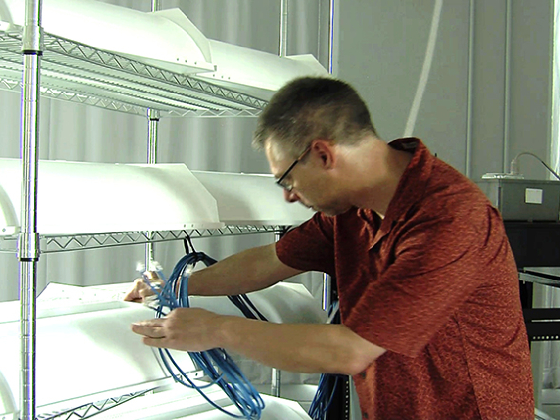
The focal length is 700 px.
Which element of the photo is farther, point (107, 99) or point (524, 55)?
point (524, 55)

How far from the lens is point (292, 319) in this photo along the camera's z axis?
198cm

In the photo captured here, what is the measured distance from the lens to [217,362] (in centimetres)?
153

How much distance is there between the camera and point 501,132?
3682 mm

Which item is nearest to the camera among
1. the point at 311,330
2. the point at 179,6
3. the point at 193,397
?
the point at 311,330

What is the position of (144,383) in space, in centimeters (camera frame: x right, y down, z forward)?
(-28, 36, 146)

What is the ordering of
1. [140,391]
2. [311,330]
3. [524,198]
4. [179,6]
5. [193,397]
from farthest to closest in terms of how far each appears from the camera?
1. [179,6]
2. [524,198]
3. [193,397]
4. [140,391]
5. [311,330]

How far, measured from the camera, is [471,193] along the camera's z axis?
1271mm

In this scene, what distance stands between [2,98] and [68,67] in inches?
67.5

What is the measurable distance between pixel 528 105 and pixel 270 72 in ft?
7.56

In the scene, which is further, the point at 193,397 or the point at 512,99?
the point at 512,99

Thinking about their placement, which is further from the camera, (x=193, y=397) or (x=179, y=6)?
(x=179, y=6)

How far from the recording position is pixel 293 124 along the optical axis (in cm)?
134

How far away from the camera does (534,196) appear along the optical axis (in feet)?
7.33

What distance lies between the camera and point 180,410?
1.74 meters

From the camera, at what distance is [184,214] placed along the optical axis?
1.54 m

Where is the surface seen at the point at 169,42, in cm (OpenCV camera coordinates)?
(-23, -34, 144)

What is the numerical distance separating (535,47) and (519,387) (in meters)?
2.74

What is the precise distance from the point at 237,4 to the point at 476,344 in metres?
2.55

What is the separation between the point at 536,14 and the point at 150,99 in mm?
2474

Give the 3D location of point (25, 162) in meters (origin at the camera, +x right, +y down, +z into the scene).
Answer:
(-0.42, -0.08, 1.17)

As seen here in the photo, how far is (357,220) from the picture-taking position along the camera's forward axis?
1.60 m

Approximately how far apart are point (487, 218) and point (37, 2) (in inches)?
33.3
